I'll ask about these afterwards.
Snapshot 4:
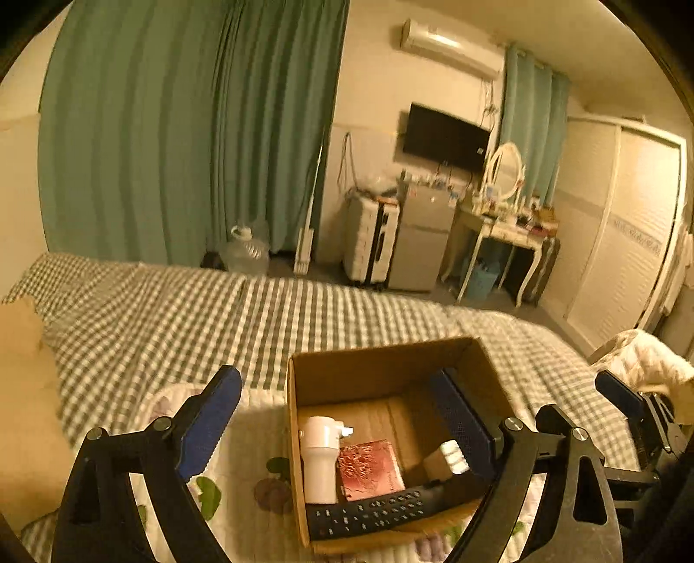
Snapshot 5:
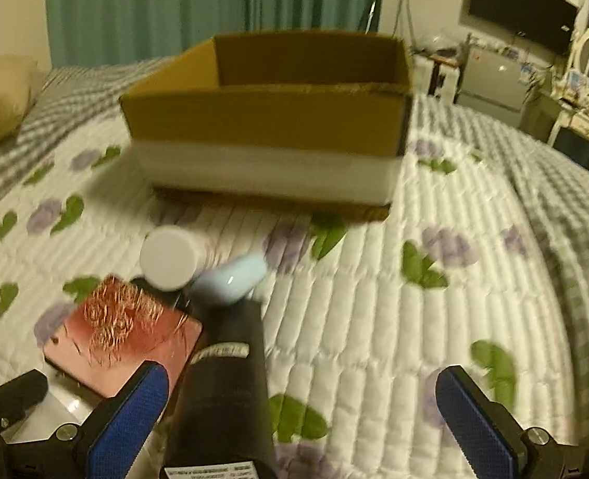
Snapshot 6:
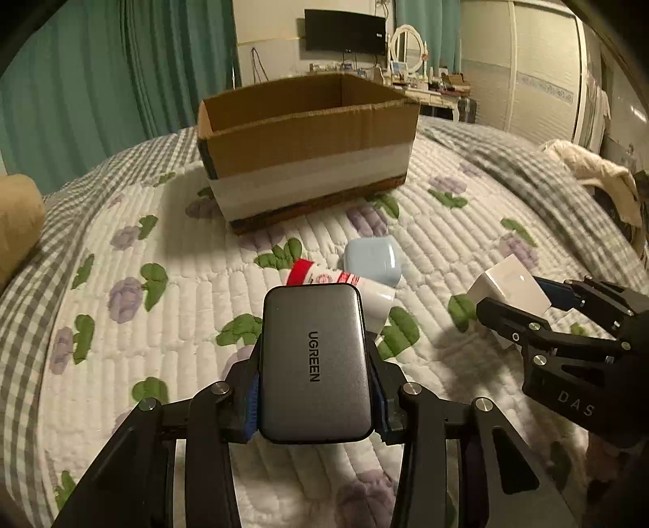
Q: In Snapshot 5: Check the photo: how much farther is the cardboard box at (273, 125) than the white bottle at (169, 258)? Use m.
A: about 0.03m
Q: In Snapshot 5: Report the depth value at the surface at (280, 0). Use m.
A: about 1.80m
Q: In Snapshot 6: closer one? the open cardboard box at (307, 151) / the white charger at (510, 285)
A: the white charger
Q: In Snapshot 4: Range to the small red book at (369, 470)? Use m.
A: about 0.25m
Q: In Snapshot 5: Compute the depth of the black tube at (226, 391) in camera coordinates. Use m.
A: about 0.11m
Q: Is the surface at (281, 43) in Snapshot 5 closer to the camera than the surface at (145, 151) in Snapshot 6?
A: yep
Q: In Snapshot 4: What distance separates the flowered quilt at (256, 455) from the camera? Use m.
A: about 0.25m
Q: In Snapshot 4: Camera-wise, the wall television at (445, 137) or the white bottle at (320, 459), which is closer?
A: the white bottle
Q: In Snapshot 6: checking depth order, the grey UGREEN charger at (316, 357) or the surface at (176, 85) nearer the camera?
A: the grey UGREEN charger at (316, 357)
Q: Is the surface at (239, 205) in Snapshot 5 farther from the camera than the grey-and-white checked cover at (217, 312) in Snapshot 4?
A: nope
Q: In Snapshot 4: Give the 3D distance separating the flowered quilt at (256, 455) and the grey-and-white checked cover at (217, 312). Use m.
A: about 0.25m
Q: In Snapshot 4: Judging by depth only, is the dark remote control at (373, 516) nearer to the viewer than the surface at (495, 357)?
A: yep
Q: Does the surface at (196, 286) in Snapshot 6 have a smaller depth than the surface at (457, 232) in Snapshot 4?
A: yep
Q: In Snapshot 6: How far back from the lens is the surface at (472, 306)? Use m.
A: about 0.18m
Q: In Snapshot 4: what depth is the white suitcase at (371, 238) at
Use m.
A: about 1.75m
